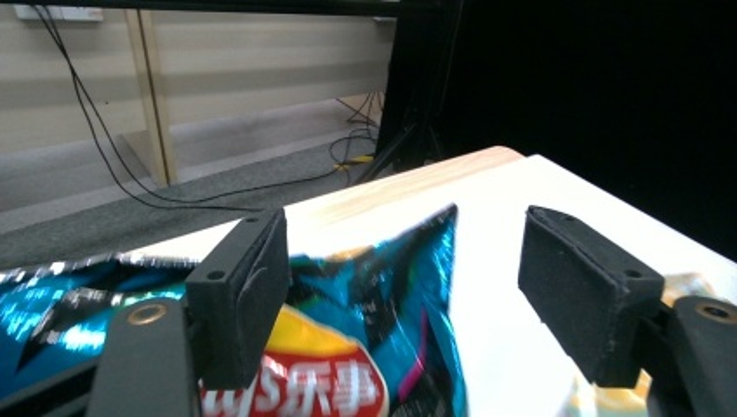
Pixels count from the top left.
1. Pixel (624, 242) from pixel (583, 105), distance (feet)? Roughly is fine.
3
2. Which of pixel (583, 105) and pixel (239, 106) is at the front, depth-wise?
pixel (583, 105)
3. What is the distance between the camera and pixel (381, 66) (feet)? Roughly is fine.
6
